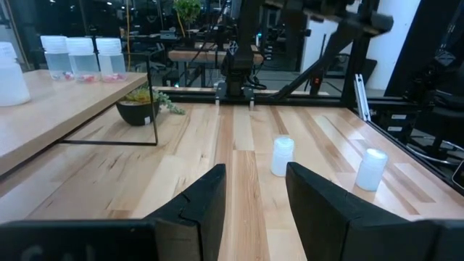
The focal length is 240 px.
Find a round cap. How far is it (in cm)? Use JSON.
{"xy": [54, 42], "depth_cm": 34.2}
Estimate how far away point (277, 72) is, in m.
3.586
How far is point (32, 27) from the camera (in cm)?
367.5
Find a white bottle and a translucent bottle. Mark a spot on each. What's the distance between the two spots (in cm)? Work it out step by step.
White bottle: pixel (83, 57), depth ≈ 35.6 cm
Translucent bottle: pixel (112, 64), depth ≈ 37.1 cm
Difference in the image plane ≈ 3.7 cm
Depth difference = 37.1 - 35.6 = 1.5 cm
Straight-line distance = √(difference in the image plane² + depth difference²) = √(3.7² + 1.5²) = 4.0 cm
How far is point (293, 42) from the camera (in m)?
0.346
